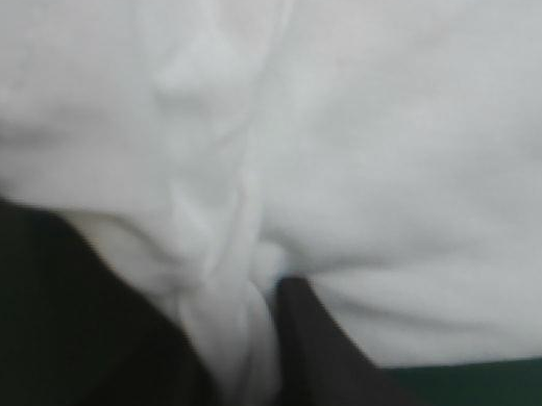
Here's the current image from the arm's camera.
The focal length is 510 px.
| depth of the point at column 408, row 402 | 7.3 cm. |
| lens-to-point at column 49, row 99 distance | 8.6 cm. |
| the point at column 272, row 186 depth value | 10.5 cm. |
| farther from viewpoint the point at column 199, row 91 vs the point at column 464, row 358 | The point at column 464, row 358. |
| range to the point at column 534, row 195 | 11.8 cm. |
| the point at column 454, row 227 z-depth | 11.5 cm. |
